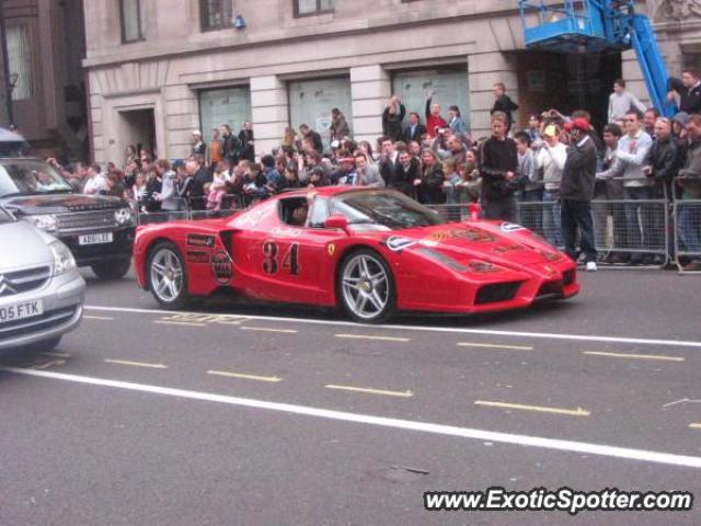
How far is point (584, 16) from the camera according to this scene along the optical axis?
1922 cm

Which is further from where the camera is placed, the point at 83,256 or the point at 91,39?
the point at 91,39

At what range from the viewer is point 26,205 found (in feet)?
49.8

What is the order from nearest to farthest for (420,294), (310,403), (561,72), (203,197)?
(310,403)
(420,294)
(203,197)
(561,72)

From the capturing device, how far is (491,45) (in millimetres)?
23062

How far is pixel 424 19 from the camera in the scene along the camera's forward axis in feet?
78.8

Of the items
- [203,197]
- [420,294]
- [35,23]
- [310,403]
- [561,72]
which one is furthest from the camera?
[35,23]

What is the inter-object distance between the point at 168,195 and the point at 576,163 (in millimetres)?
9445

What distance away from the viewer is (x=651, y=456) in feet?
19.6

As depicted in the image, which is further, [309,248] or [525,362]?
[309,248]

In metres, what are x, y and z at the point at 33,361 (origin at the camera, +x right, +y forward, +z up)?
(-2.73, 9.70, -0.84)

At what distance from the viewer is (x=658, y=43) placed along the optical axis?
20.7 meters

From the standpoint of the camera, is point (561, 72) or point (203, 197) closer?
point (203, 197)

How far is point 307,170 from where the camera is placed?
18.2 metres

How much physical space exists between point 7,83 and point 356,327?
2409 cm

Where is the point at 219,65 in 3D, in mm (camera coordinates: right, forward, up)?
(-3362, 28922, 5077)

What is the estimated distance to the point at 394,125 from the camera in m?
22.8

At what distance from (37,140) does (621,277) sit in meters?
29.0

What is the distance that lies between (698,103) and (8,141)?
41.7ft

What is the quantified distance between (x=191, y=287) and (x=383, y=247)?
8.97ft

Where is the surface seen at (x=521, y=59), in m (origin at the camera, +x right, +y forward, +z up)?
(3.58, 23.50, 4.24)

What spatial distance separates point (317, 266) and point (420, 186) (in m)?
5.42

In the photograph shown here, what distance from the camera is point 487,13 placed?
22984 millimetres
